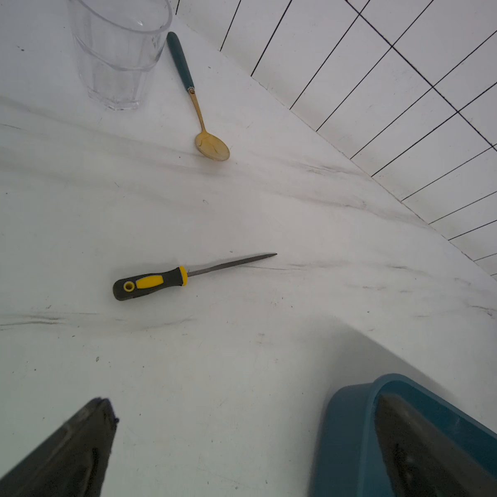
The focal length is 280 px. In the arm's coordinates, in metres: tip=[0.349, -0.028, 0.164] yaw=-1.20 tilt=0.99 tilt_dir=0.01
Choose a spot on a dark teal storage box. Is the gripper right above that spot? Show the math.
Dark teal storage box: pixel (351, 473)
Going straight down, the gripper lands at: (142, 396)
Error right in the image ≈ 0.150 m
Error up in the image ≈ -0.051 m
Image right, in the arm's axes = (cos(yaw), sin(yaw)) = (cos(-1.20), sin(-1.20)) = (0.362, -0.932)
Image up, in the arm's axes = (-sin(yaw), cos(yaw)) = (0.932, 0.362)
Move = error right × image right + error up × image up = 0.150 × (0.362, -0.932) + (-0.051) × (0.932, 0.362) = (0.007, -0.158) m
Target = tip + move = (0.349, -0.028) + (0.007, -0.158) = (0.356, -0.186) m
Length of the move = √(0.007² + (-0.158)²) = 0.158 m
Lined up (within 0.02 m)? 0.158 ≥ 0.02, so no
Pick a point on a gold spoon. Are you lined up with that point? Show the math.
Gold spoon: pixel (210, 143)
Going straight down, the gripper lands at: (142, 396)
Error right in the image ≈ 0.042 m
Error up in the image ≈ 0.244 m
Image right, in the arm's axes = (cos(yaw), sin(yaw)) = (cos(-1.20), sin(-1.20)) = (0.362, -0.932)
Image up, in the arm's axes = (-sin(yaw), cos(yaw)) = (0.932, 0.362)
Move = error right × image right + error up × image up = 0.042 × (0.362, -0.932) + 0.244 × (0.932, 0.362) = (0.243, 0.049) m
Target = tip + move = (0.349, -0.028) + (0.243, 0.049) = (0.592, 0.021) m
Length of the move = √(0.243² + 0.049²) = 0.248 m
Lined up (within 0.02 m)? 0.248 ≥ 0.02, so no
